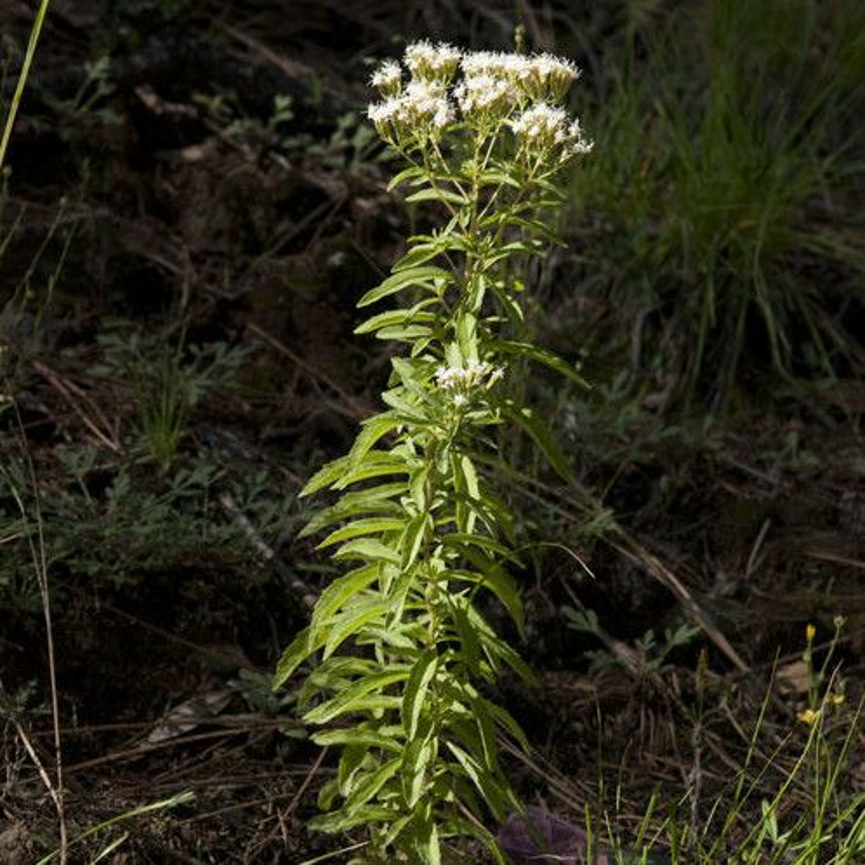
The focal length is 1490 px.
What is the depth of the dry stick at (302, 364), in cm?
366.6
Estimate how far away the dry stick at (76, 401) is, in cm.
335.5
